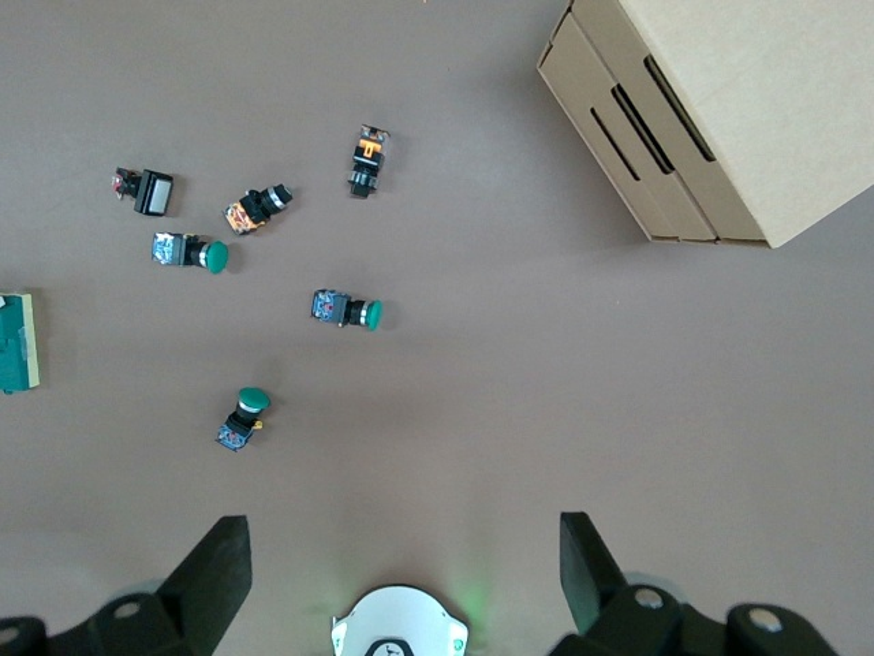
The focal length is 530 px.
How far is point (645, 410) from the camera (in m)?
0.675
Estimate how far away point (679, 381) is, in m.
0.667
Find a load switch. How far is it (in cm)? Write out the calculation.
Pixel: (15, 342)
Opposite edges: (19, 294), (19, 391)
Size in pixels = 391 − 294 = 97 px
Actual size ≈ 12.2 cm
Depth = focal length × actual size ÷ size in pixels = 530 × 12.2 ÷ 97 = 66.7 cm
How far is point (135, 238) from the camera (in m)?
0.649
